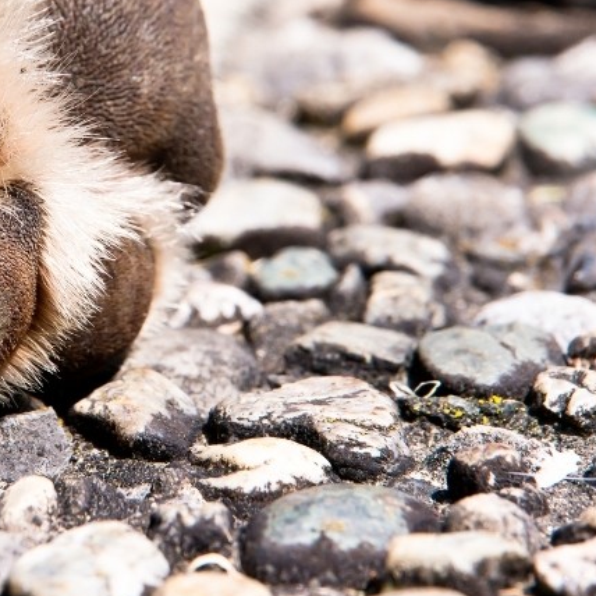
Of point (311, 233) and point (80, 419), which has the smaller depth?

point (80, 419)

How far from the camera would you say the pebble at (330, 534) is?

18.2 cm

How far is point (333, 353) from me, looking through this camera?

22.0 cm

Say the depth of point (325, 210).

26.0 cm

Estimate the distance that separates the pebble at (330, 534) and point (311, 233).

7.3 cm

